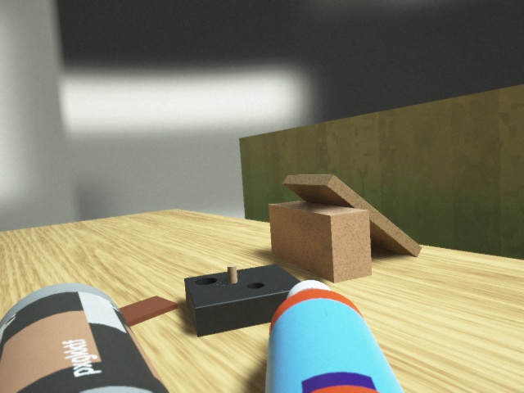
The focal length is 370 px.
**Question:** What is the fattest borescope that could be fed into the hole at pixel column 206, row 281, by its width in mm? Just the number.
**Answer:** 18

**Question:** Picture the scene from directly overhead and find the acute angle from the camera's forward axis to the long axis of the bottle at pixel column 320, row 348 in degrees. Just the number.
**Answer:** 3

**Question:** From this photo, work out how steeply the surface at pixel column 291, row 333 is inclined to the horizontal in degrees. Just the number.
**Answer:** 32

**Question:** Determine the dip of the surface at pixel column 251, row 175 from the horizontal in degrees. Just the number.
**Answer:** 90

